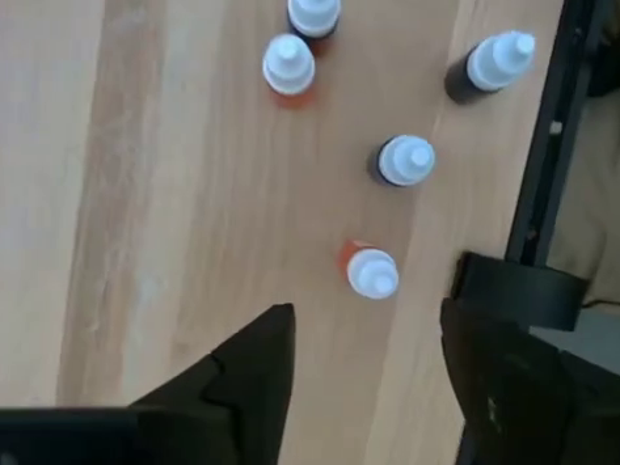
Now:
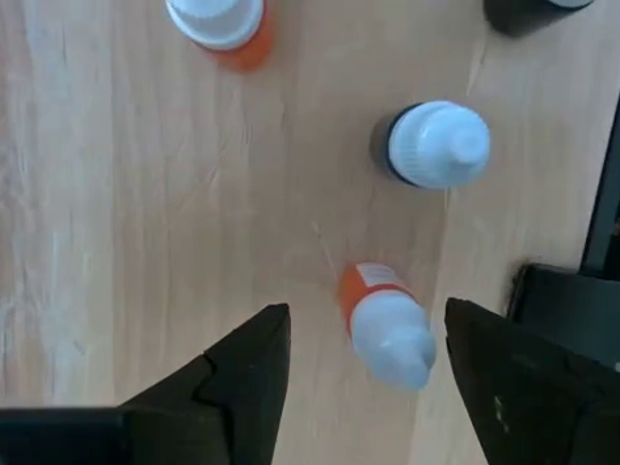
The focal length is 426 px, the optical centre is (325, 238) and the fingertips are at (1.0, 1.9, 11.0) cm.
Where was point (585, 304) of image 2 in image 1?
[506, 281]
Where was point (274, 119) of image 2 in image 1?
[309, 141]
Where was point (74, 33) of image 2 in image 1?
[191, 77]
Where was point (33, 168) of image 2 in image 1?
[150, 158]
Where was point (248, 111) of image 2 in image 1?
[293, 135]
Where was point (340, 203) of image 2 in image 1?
[345, 198]
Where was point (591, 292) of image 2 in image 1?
[512, 275]
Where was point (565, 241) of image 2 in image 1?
[494, 239]
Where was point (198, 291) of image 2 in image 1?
[245, 253]
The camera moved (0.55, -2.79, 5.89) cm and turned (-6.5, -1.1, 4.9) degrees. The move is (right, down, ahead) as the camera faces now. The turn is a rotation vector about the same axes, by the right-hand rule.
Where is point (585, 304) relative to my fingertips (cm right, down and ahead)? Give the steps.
Same point in image 1: (506, 281)
Lens distortion: small
Without the rotation = (506, 281) rotated by (6.5, 1.1, -4.9) degrees = (516, 217)
Shift in y = 217 - 304 = -87 px
Pixels from centre = 217 - 238 = -21 px
Depth = (focal length × move down - pixels from centre × move ahead) / shift = (426 × (-2.79) - (-21) × 5.89) / (-87) = (-1188.54 - (-123.69)) / (-87) = -1064.85 / (-87) = 12.2 cm
Right of the camera = (x - centre x) × depth / focal length = (585 - 325) × 12.2 / 426 = 7.4 cm
Down from the camera = (y - centre y) × depth / focal length = (304 - 238) × 12.2 / 426 = 1.9 cm
Offset = (right, down, depth) - fingertips = (7.4, 1.9, 12.2) - (1.0, 1.9, 11.0) = (6.4, 0.0, 1.2) cm
Between the fingers? no
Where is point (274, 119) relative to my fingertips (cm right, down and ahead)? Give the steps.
Same point in image 1: (309, 141)
Lens distortion: small
Without the rotation = (309, 141) rotated by (6.5, 1.1, -4.9) degrees = (306, 90)
Shift in x = 306 - 274 = 32 px
Pixels from centre = 306 - 325 = -19 px
Depth = (focal length × move right - pixels from centre × move ahead) / shift = (426 × 0.55 - (-19) × 5.89) / 32 = (234.3 - (-111.91)) / 32 = 346.21 / 32 = 10.8 cm
Right of the camera = (x - centre x) × depth / focal length = (274 - 325) × 10.8 / 426 = -1.3 cm
Down from the camera = (y - centre y) × depth / focal length = (119 - 238) × 10.8 / 426 = -3.0 cm
Offset = (right, down, depth) - fingertips = (-1.3, -3.0, 10.8) - (1.0, 1.9, 11.0) = (-2.3, -4.9, -0.2) cm
Between the fingers? no
